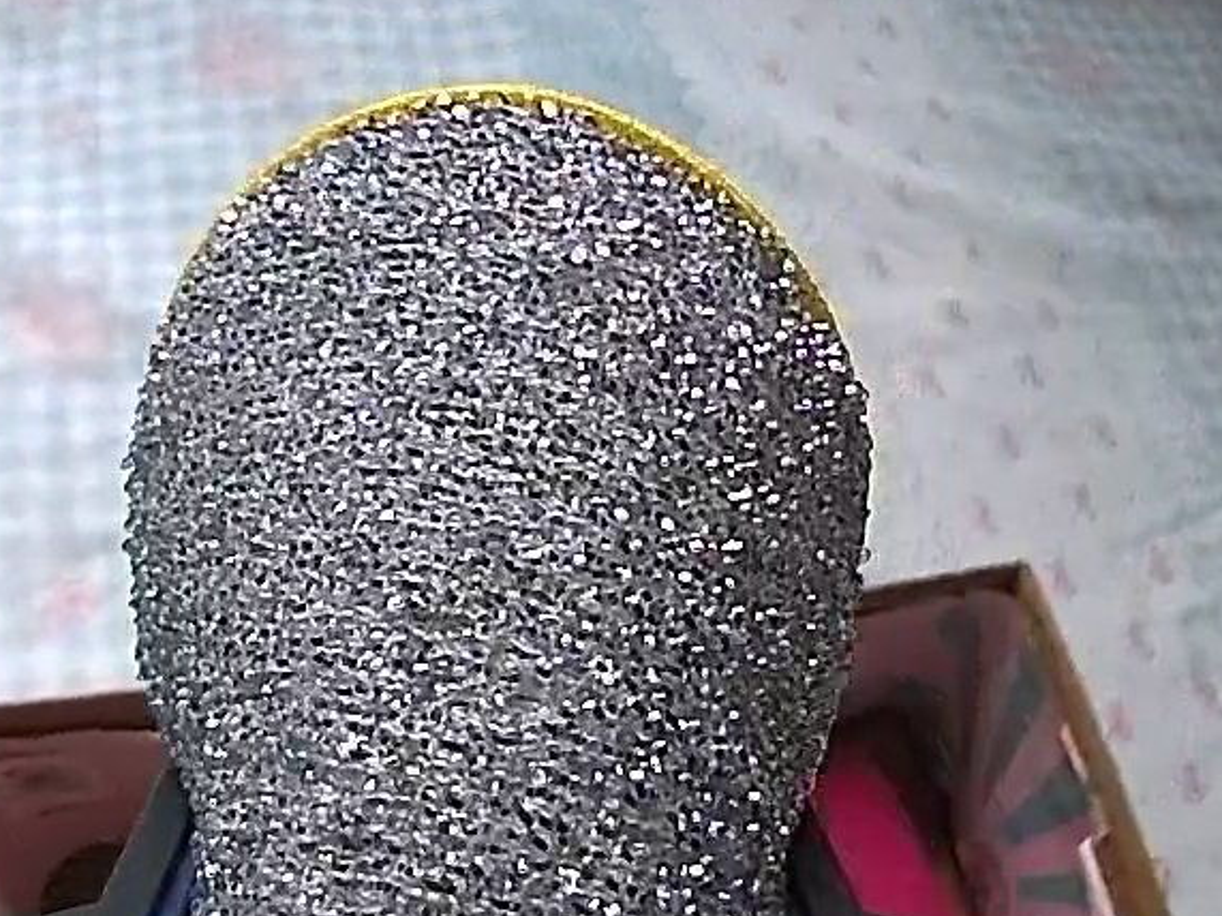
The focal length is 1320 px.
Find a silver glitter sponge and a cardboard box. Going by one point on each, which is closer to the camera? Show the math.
Silver glitter sponge: pixel (503, 426), depth ~ 10.0 cm
Cardboard box: pixel (16, 792), depth ~ 33.8 cm
Compare the depths: 10.0 < 33.8
Closer to the camera: silver glitter sponge
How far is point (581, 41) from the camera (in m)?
0.586
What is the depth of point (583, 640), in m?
0.096
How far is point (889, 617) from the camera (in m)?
0.364
